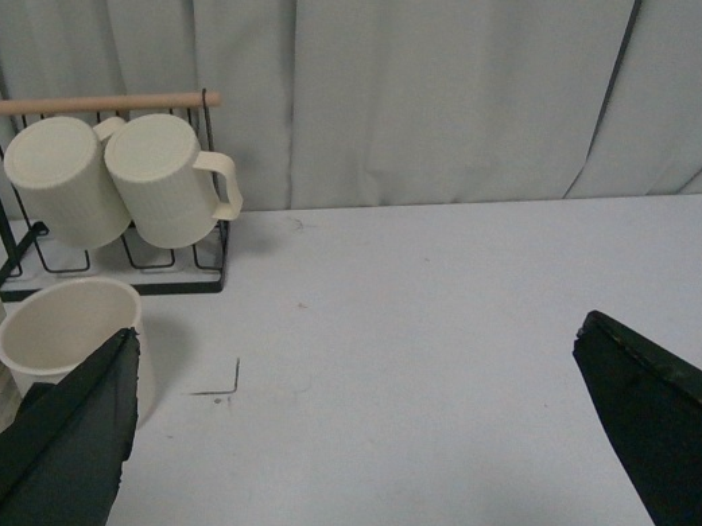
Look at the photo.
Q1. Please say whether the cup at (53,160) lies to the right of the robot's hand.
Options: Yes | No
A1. No

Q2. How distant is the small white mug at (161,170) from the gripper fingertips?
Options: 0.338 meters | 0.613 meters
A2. 0.338 meters

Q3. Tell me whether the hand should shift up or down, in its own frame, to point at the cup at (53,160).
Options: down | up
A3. down

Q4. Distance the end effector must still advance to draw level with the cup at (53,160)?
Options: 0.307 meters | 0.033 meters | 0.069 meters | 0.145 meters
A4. 0.307 meters

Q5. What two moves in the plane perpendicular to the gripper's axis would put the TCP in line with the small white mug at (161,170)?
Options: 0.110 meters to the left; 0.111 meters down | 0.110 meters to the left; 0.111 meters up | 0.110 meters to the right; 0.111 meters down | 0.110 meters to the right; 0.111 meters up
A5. 0.110 meters to the left; 0.111 meters down

